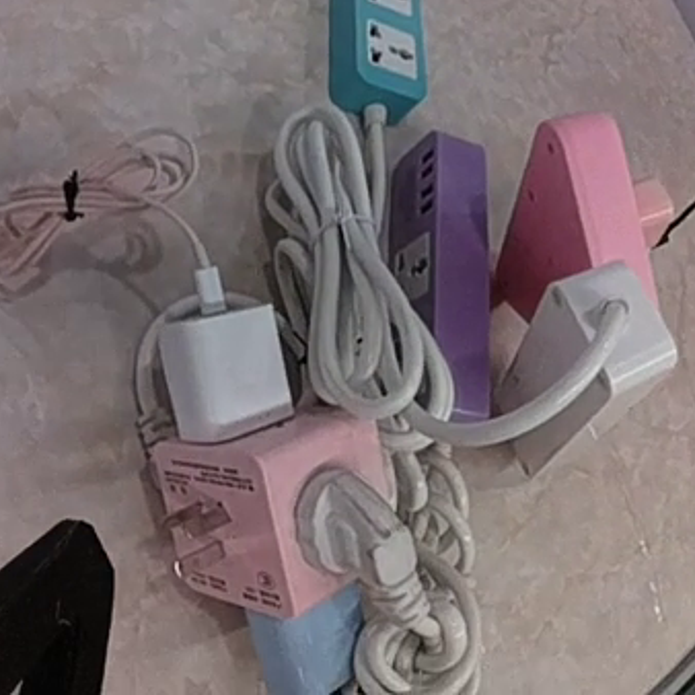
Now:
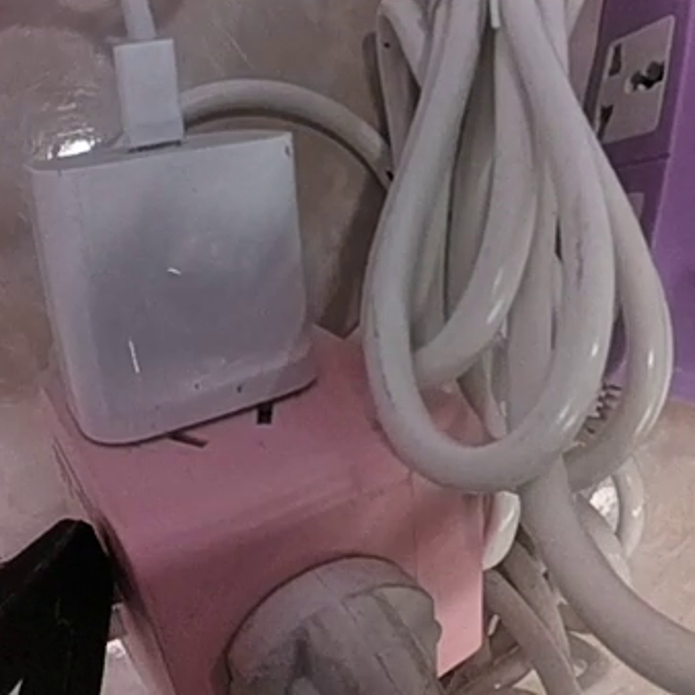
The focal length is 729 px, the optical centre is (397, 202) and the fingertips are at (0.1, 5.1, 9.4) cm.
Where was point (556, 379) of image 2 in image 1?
[404, 379]
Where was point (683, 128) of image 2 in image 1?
[441, 291]
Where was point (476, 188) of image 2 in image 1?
[351, 320]
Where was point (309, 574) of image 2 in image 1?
[323, 472]
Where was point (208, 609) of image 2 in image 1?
[288, 487]
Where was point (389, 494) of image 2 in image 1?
[345, 440]
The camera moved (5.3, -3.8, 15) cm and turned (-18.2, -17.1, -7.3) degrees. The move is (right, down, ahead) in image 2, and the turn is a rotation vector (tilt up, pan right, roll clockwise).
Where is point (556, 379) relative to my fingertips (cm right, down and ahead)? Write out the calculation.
Same point in image 1: (404, 379)
Lens distortion: small
With the camera's turn undone = (404, 379) rotated by (18.2, 17.1, 7.3) degrees = (619, 159)
Disparity in y = 159 - 379 = -220 px
Pixels from centre = 159 - 202 = -43 px
Depth = (focal length * move down - pixels from centre * move ahead) / disparity = (729 * (-3.8) - (-43) * 15) / (-220) = (-2770.2 - (-645)) / (-220) = -2125.2 / (-220) = 9.7 cm
Right of the camera = (x - centre x) * depth / focal length = (556 - 397) * 9.7 / 729 = 2.1 cm
Down from the camera = (y - centre y) * depth / focal length = (379 - 202) * 9.7 / 729 = 2.4 cm
Offset = (right, down, depth) - fingertips = (2.1, 2.4, 9.7) - (0.1, 5.1, 9.4) = (2.0, -2.7, 0.3) cm
Would closing now pinch that exact spot? no
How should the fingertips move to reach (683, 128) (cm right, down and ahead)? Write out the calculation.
Same point in image 1: (441, 291)
Lens distortion: too large to triangulate
Depth ≈ 16.7 cm
Right of the camera ≈ 7.0 cm
Down from the camera ≈ -1.8 cm
Offset = (right, down, depth) - fingertips = (7.0, -1.8, 16.7) - (0.1, 5.1, 9.4) = (6.9, -6.9, 7.3) cm
Would closing now pinch that exact spot? no
